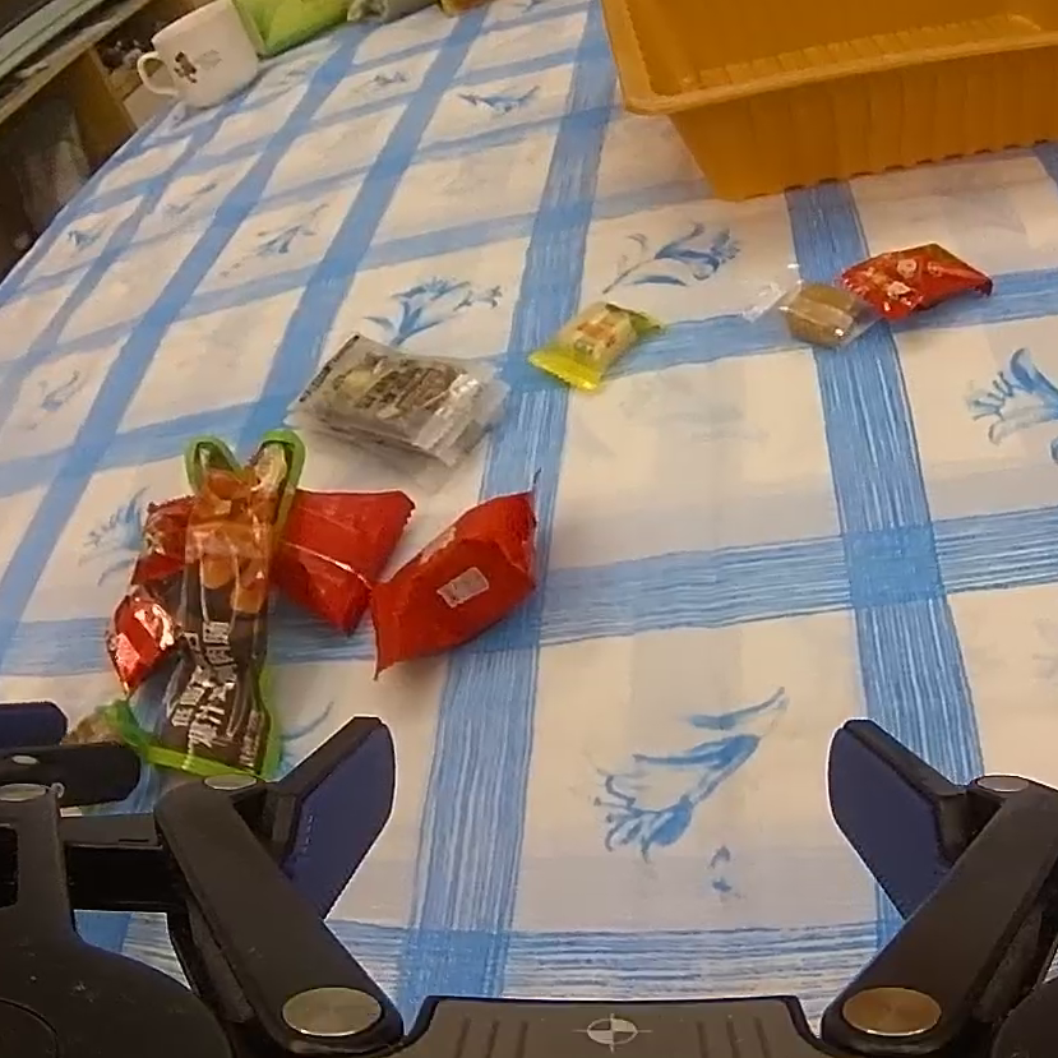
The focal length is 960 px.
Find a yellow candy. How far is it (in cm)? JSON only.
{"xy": [595, 341], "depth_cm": 35.2}
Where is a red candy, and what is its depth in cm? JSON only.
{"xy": [914, 280], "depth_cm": 32.1}
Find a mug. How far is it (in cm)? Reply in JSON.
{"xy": [199, 54], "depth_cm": 74.8}
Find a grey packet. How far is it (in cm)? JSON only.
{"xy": [403, 398], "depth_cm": 34.2}
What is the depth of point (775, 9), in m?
0.498
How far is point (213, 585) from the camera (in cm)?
27.7
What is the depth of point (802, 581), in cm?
27.0
